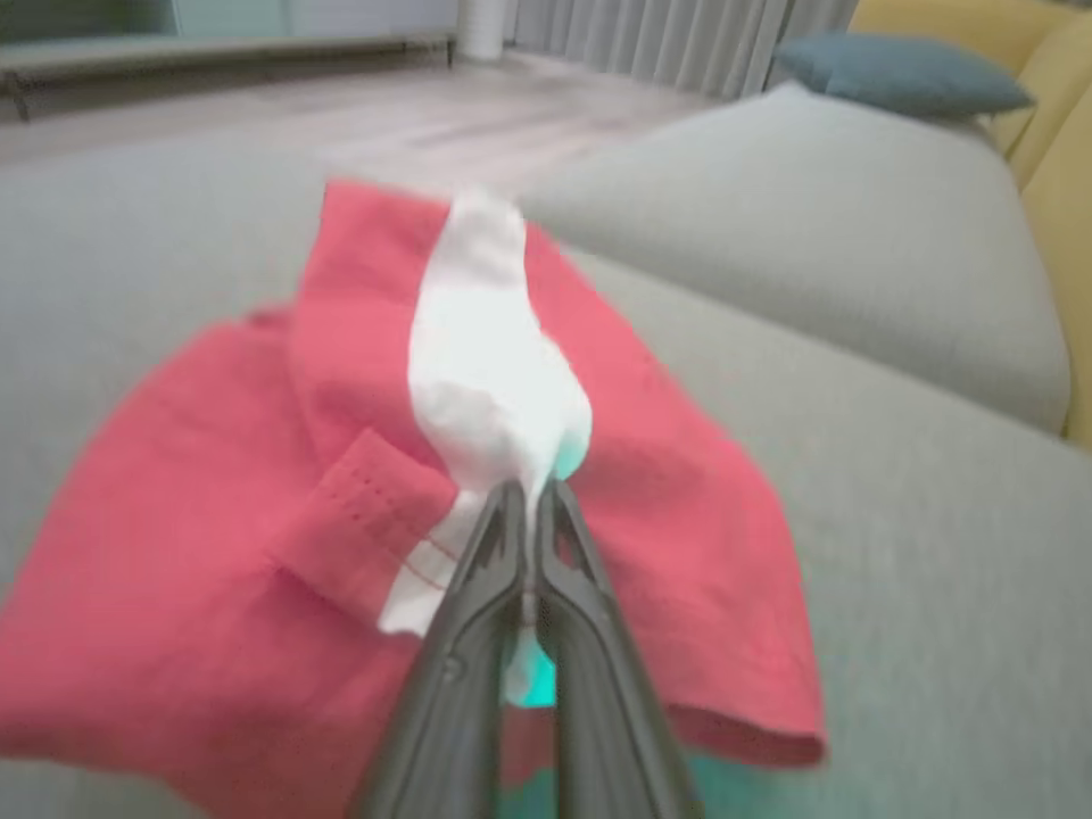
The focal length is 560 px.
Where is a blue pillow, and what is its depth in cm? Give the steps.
Position in the image: (910, 75)
Opposite edges: (789, 70), (1016, 82)
Size in the image = sqrt((1016 - 789)^2 + (82 - 70)^2) = 227 px
True size ≈ 49.3 cm
Distance from the camera = focal length * true size / size in the image = 560 * 49.3 / 227 = 121.6 cm
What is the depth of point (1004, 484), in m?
0.240
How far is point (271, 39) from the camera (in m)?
2.010
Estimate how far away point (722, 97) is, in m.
3.157
